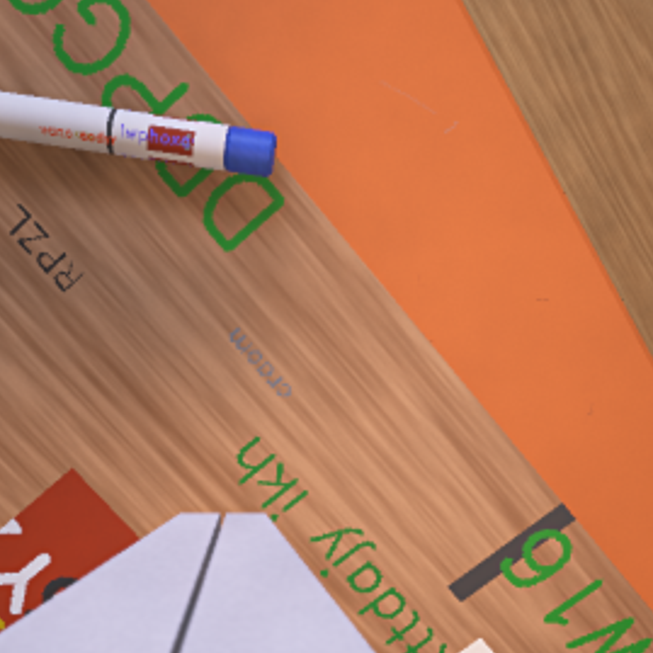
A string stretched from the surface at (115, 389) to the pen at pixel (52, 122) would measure 71mm.
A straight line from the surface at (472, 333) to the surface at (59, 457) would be 122mm long.
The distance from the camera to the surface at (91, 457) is 189mm.
